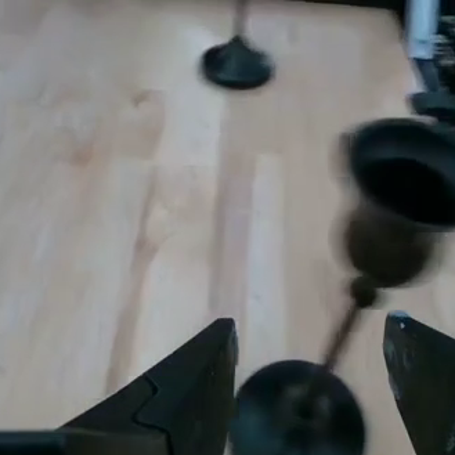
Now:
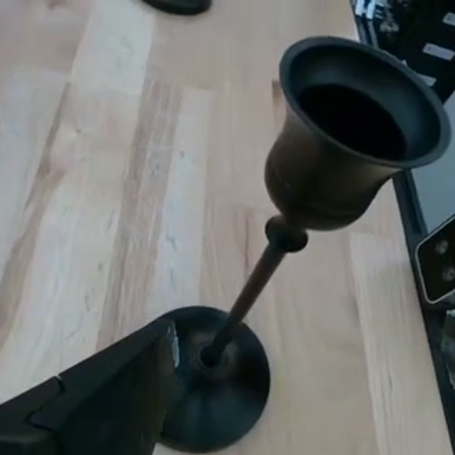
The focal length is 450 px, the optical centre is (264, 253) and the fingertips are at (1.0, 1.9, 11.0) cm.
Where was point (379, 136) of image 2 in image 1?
[434, 197]
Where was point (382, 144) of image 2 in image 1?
[435, 201]
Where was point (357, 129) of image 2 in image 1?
[411, 190]
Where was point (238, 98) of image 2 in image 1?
[306, 157]
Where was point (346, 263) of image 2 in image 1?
[435, 307]
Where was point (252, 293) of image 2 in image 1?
[337, 342]
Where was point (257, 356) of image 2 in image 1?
[350, 408]
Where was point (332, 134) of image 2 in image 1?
[390, 205]
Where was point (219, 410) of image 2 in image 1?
out of view
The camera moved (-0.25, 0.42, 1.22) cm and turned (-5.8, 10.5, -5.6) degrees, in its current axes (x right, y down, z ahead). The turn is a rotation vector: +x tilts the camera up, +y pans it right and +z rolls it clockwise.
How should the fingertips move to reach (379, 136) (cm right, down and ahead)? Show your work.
Same point in image 1: (434, 197)
Lens distortion: small
With the camera's turn undone = (434, 197) rotated by (5.8, -10.5, 5.6) degrees = (353, 167)
Parallax in y = 167 - 136 = 31 px
Pixels from centre = 167 - 253 = -86 px
Depth = (focal length * move down - pixels from centre * move ahead) / parallax = (450 * 0.42 - (-86) * 1.22) / 31 = (189 - (-104.92)) / 31 = 293.92 / 31 = 9.5 cm
Right of the camera = (x - centre x) * depth / focal length = (379 - 264) * 9.5 / 450 = 2.4 cm
Down from the camera = (y - centre y) * depth / focal length = (136 - 253) * 9.5 / 450 = -2.5 cm
From the fingertips = (right, down, depth) - fingertips = (2.4, -2.5, 9.5) - (1.0, 1.9, 11.0) = (1.4, -4.4, -1.5) cm
Between the fingers? no
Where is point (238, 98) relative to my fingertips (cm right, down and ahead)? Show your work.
Same point in image 1: (306, 157)
Lens distortion: small
With the camera's turn undone = (306, 157) rotated by (5.8, -10.5, 5.6) degrees = (235, 109)
Parallax in y = 109 - 98 = 11 px
Pixels from centre = 109 - 253 = -144 px
Depth = (focal length * move down - pixels from centre * move ahead) / parallax = (450 * 0.42 - (-144) * 1.22) / 11 = (189 - (-175.68)) / 11 = 364.68 / 11 = 33.2 cm
Right of the camera = (x - centre x) * depth / focal length = (238 - 264) * 33.2 / 450 = -1.9 cm
Down from the camera = (y - centre y) * depth / focal length = (98 - 253) * 33.2 / 450 = -11.4 cm
From the fingertips = (right, down, depth) - fingertips = (-1.9, -11.4, 33.2) - (1.0, 1.9, 11.0) = (-2.9, -13.3, 22.2) cm
Between the fingers? no
